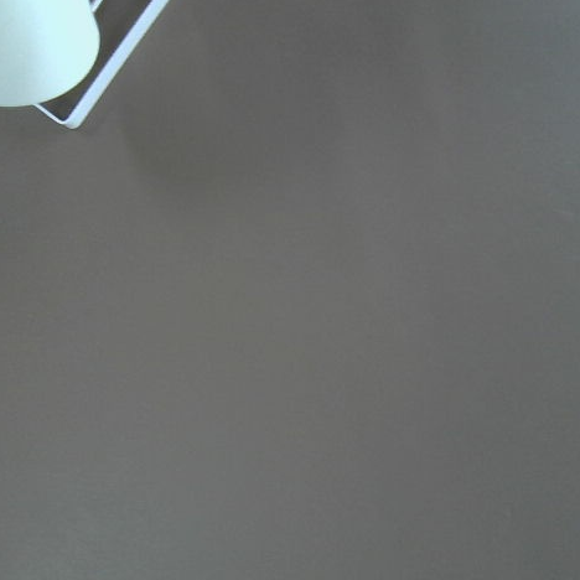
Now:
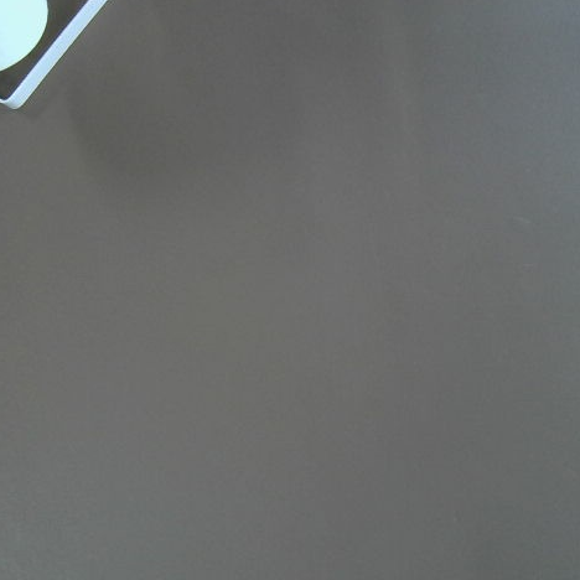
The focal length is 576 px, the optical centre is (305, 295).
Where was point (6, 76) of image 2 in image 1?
[66, 99]
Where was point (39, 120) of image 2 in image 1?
[95, 138]
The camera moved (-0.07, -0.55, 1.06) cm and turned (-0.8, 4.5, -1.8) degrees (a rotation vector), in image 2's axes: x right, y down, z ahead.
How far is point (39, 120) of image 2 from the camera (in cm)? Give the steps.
Same point in image 1: (95, 138)
Lens distortion: small
With the camera's turn undone = (95, 138) rotated by (0.8, -4.5, 1.8) degrees = (47, 117)
Shift in x = 47 - 39 = 8 px, too small to triangulate
Estimated depth ~ 29.3 cm
